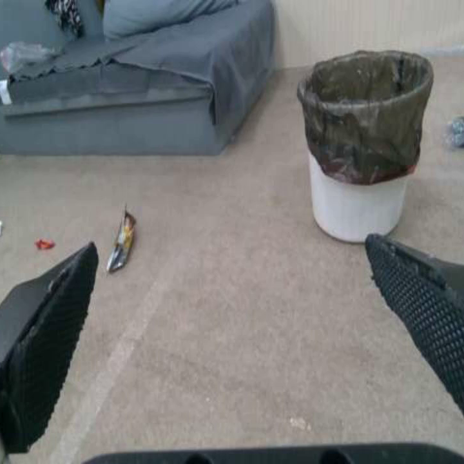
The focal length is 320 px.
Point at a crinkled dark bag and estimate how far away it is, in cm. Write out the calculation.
Pixel: (345, 87)
Edges: (365, 51), (365, 184)
Size in the image = 184 - 51 = 133 px
Real size ≈ 27.7 cm
Distance = focal length * real size / size in the image = 320 * 27.7 / 133 = 66.6 cm
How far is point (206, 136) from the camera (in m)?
1.136
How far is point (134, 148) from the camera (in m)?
1.309
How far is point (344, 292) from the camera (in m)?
0.597
